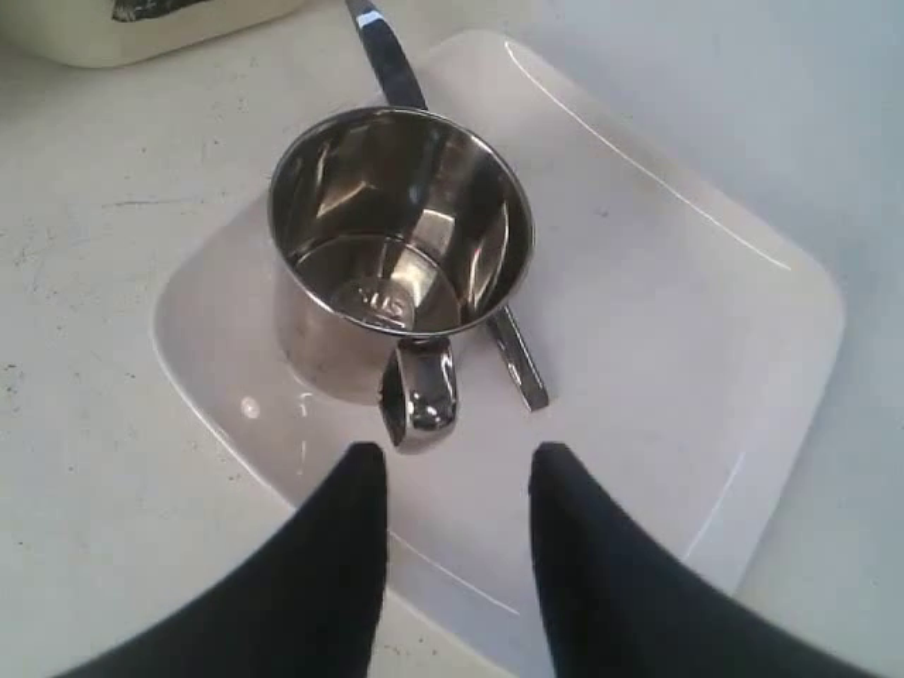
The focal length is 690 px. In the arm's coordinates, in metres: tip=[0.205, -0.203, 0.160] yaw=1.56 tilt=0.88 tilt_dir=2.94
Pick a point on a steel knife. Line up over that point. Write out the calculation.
Steel knife: pixel (389, 65)
Going straight down, the gripper lands at: (362, 589)
Offset right in the picture: about -0.003 m
Offset up in the picture: about 0.227 m
Picture right, in the arm's axes = (cos(yaw), sin(yaw)) = (cos(1.56), sin(1.56)) = (0.011, 1.000)
Picture up, in the arm's axes = (-sin(yaw), cos(yaw)) = (-1.000, 0.011)
Move = offset right * picture right + offset up * picture up = -0.003 * (0.011, 1.000) + 0.227 * (-1.000, 0.011) = (-0.227, -0.001) m
Target = tip + move = (0.205, -0.203) + (-0.227, -0.001) = (-0.022, -0.204) m
Length of the move = sqrt((-0.227)^2 + (-0.001)^2) = 0.227 m
Already lined up (within 0.02 m)? 0.227 >= 0.02, so no
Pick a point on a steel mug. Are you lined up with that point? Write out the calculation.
Steel mug: pixel (394, 256)
Going straight down, the gripper lands at: (362, 589)
Offset right in the picture: about 0.004 m
Offset up in the picture: about 0.125 m
Picture right, in the arm's axes = (cos(yaw), sin(yaw)) = (cos(1.56), sin(1.56)) = (0.011, 1.000)
Picture up, in the arm's axes = (-sin(yaw), cos(yaw)) = (-1.000, 0.011)
Move = offset right * picture right + offset up * picture up = 0.004 * (0.011, 1.000) + 0.125 * (-1.000, 0.011) = (-0.125, 0.005) m
Target = tip + move = (0.205, -0.203) + (-0.125, 0.005) = (0.080, -0.198) m
Length of the move = sqrt((-0.125)^2 + 0.005^2) = 0.125 m
Lined up (within 0.02 m)? 0.125 >= 0.02, so no
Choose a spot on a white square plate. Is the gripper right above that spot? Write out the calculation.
White square plate: pixel (663, 352)
Going straight down, the gripper lands at: (362, 589)
Offset right in the picture: about 0.126 m
Offset up in the picture: about 0.099 m
Picture right, in the arm's axes = (cos(yaw), sin(yaw)) = (cos(1.56), sin(1.56)) = (0.011, 1.000)
Picture up, in the arm's axes = (-sin(yaw), cos(yaw)) = (-1.000, 0.011)
Move = offset right * picture right + offset up * picture up = 0.126 * (0.011, 1.000) + 0.099 * (-1.000, 0.011) = (-0.098, 0.127) m
Target = tip + move = (0.205, -0.203) + (-0.098, 0.127) = (0.107, -0.076) m
Length of the move = sqrt((-0.098)^2 + 0.127^2) = 0.160 m
Lined up (within 0.02 m)? 0.160 >= 0.02, so no
